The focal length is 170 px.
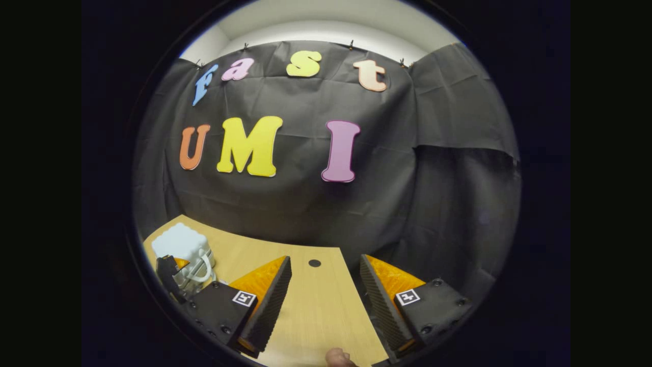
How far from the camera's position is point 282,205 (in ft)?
2.448

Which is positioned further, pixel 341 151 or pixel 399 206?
pixel 399 206

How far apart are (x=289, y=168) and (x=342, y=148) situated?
272 millimetres

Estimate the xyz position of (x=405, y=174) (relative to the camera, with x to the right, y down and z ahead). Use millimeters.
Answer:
(437, -81, 824)

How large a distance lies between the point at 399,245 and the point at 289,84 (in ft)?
4.200

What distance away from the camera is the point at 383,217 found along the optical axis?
0.830 metres

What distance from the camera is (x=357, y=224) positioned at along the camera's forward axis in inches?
32.37

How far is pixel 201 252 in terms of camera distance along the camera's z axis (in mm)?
391

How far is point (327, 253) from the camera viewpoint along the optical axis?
0.739 m

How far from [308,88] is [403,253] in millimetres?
1231

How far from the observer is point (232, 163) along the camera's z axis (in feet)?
2.280

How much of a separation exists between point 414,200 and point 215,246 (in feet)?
3.690

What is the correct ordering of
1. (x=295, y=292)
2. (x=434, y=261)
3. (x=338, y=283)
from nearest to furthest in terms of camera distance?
(x=295, y=292), (x=338, y=283), (x=434, y=261)

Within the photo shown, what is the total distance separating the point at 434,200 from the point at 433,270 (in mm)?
453

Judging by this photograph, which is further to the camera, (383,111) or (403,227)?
(403,227)

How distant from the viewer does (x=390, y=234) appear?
2.868 ft

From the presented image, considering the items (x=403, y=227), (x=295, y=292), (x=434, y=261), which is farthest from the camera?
(x=403, y=227)

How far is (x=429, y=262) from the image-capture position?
0.669 metres

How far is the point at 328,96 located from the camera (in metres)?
0.714

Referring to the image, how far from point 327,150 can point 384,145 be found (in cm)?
31.1

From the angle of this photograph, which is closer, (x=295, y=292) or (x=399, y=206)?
(x=295, y=292)

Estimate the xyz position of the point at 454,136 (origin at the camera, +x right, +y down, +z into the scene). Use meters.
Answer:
(0.641, -0.289, 0.577)

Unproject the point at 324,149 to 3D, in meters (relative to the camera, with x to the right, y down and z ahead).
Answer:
(-0.012, -0.198, 0.724)
